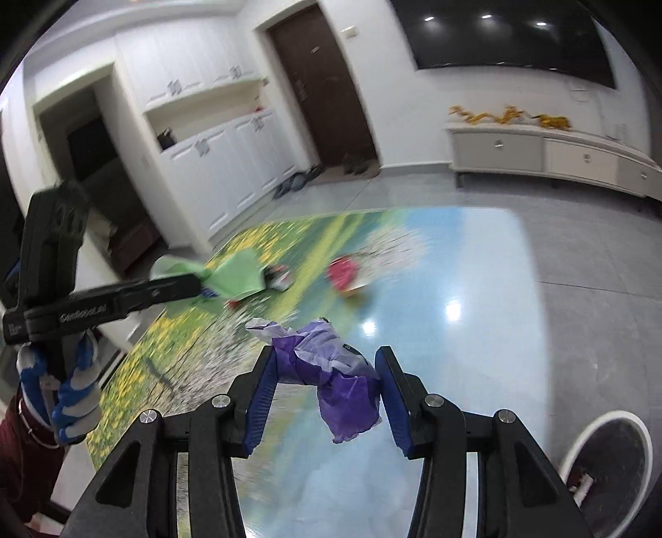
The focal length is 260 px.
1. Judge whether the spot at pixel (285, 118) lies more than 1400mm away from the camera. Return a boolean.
True
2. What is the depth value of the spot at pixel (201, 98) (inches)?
Its depth is about 65.2in.
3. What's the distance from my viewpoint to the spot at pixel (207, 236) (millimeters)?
It's roughly 1929mm from the lens.
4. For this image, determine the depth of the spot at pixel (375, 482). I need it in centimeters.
The camera is 13.4cm from the spot at pixel (375, 482).
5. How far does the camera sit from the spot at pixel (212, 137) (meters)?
It's roughly 1.761m from the lens.
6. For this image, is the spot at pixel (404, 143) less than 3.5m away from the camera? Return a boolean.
True
